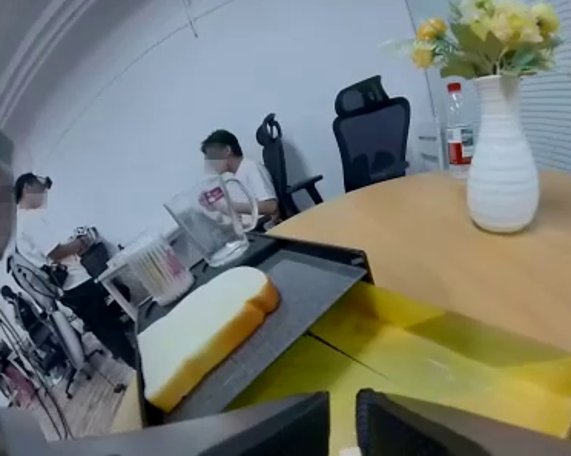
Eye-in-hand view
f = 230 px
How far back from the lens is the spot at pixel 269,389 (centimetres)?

17.8 centimetres

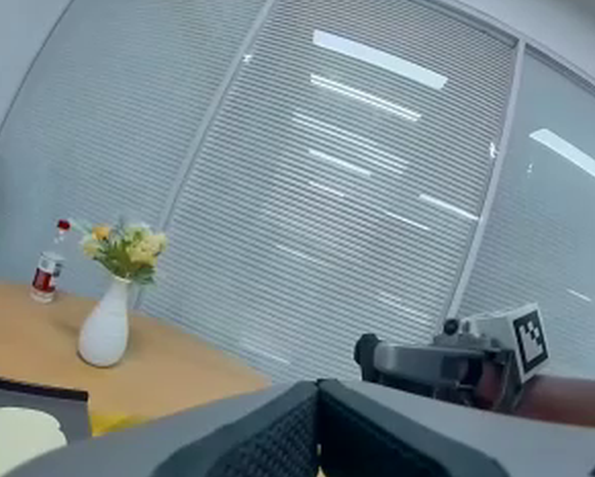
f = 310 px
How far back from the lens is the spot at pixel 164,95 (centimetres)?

112.5 centimetres

